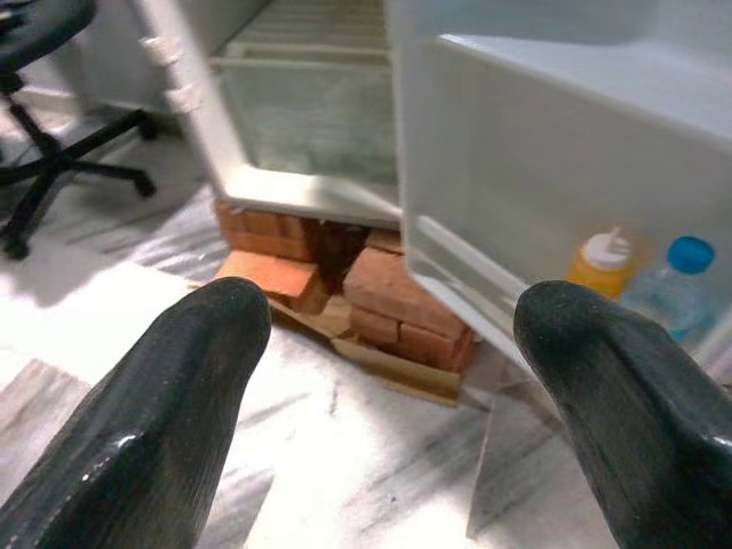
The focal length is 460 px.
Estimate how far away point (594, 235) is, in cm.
43.6
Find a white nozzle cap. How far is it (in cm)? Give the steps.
Location: (606, 251)
Opposite edges: (601, 234), (613, 270)
Size in pixels = sqrt((613 - 601)^2 + (270 - 234)^2) = 38 px
Actual size: about 3.5 cm
Depth = focal length * actual size / size in pixels = 460 * 3.5 / 38 = 42.4 cm
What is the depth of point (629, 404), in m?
0.065
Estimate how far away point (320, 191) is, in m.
0.886
